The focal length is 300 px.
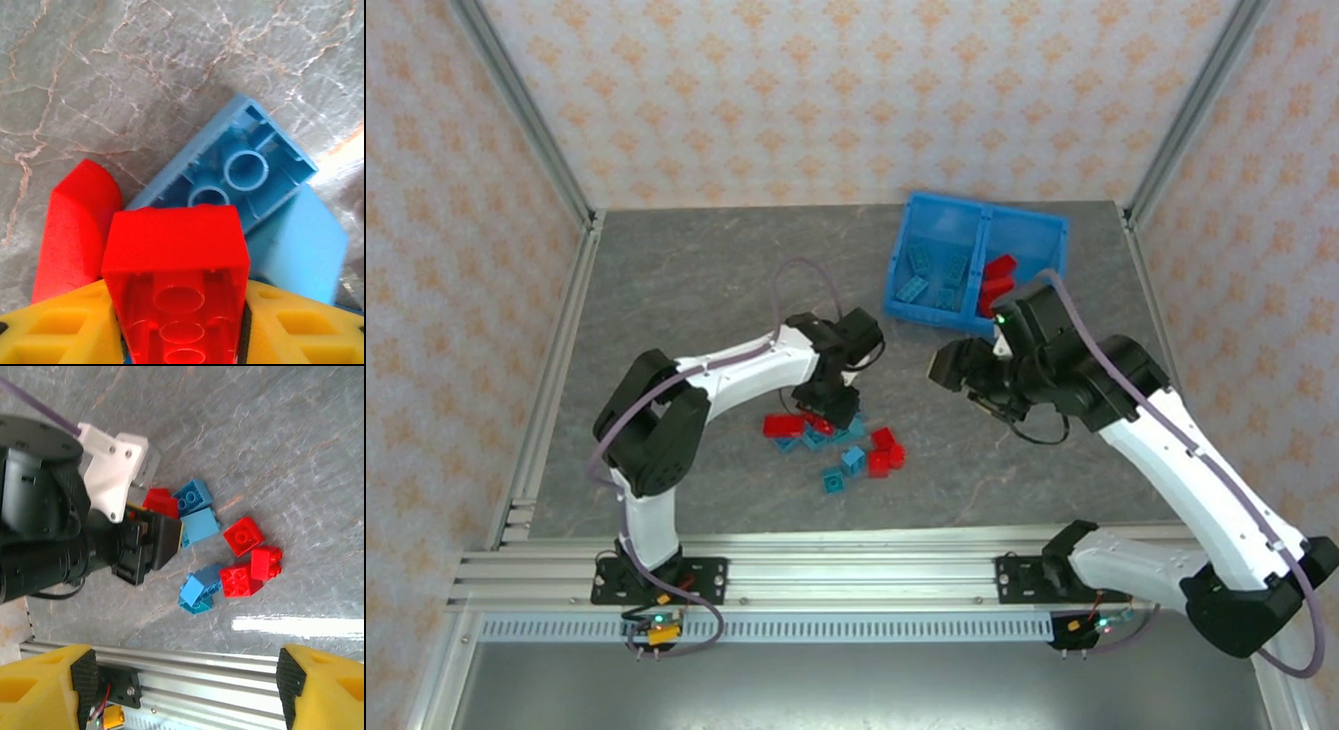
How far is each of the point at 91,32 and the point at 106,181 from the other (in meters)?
0.050

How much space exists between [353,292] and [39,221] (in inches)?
5.61

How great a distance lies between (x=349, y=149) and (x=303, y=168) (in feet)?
0.108

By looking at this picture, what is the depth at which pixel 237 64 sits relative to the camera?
10.1 centimetres

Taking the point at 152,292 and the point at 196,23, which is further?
the point at 196,23

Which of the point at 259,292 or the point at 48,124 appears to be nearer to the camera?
the point at 259,292

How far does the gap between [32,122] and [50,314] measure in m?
0.070

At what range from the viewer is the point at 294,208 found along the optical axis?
9.8 cm

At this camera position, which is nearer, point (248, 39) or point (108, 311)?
point (108, 311)

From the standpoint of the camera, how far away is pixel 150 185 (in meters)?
0.111

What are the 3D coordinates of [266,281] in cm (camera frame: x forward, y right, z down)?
(8.5, 2.4, 2.8)

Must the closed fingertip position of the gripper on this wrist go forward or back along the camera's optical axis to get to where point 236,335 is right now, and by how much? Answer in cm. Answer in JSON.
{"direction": "back", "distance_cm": 1.7}

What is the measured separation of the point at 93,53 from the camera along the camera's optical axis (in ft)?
0.327

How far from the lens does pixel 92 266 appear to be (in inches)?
3.69

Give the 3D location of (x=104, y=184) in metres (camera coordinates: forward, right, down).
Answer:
(0.105, -0.027, 0.001)

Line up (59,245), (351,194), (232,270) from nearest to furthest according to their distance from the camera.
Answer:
1. (232,270)
2. (59,245)
3. (351,194)

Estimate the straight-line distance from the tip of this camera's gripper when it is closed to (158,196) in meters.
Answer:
0.032

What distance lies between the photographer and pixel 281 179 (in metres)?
0.096

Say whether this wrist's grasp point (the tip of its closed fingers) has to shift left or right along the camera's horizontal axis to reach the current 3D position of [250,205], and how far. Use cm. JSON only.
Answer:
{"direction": "right", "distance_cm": 2.3}

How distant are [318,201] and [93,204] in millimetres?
76

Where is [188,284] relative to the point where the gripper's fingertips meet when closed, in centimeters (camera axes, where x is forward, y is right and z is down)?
(-2.9, 0.2, -1.3)

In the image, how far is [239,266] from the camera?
0.062m

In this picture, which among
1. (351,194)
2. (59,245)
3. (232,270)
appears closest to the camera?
(232,270)

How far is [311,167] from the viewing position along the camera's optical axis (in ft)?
0.293

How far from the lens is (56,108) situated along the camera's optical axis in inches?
4.19

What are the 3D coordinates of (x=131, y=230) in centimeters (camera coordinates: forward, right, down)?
(7.0, -1.2, 1.1)
